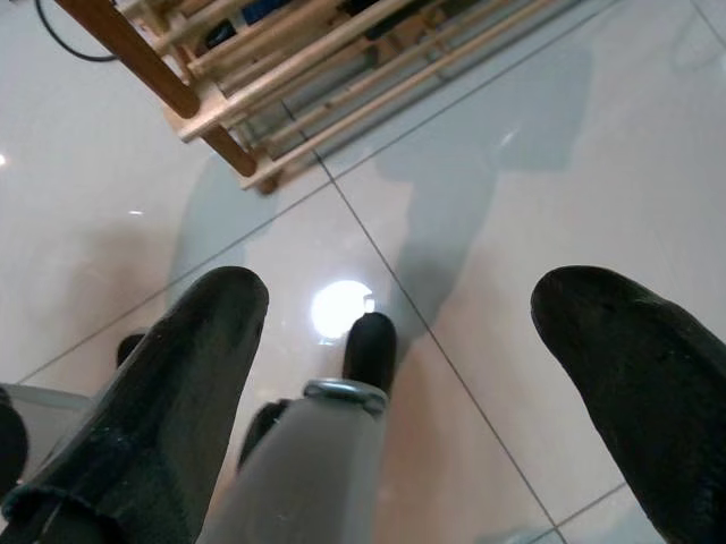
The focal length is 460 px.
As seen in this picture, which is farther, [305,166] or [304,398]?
[305,166]

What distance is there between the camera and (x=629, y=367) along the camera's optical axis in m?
0.072

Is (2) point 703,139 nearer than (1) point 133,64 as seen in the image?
No

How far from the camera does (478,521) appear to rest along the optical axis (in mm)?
604

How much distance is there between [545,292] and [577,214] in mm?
589

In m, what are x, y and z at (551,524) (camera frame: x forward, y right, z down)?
(0.593, 0.256, 0.342)

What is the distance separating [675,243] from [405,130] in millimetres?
402

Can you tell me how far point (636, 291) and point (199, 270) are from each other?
642 millimetres

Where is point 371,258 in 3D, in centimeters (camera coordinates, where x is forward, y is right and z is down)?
(63.7, 1.6, -1.3)

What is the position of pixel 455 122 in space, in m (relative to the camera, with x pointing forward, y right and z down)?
(0.636, 0.136, -0.207)

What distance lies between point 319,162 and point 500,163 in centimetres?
25.7

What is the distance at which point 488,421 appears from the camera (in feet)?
2.004

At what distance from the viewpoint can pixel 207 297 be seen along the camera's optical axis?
0.081 meters

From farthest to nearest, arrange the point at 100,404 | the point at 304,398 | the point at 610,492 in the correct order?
the point at 610,492, the point at 304,398, the point at 100,404

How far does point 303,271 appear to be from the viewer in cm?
64.3

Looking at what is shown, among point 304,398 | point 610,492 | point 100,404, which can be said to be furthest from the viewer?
point 610,492

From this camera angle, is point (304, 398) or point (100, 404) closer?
point (100, 404)

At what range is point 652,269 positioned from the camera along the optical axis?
604 millimetres

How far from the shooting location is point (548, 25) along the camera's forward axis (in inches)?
24.87

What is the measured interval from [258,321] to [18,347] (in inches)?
29.16

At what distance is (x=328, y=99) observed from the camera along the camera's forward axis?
2.167 ft

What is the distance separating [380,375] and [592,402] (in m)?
0.543

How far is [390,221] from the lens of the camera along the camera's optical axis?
2.092 feet
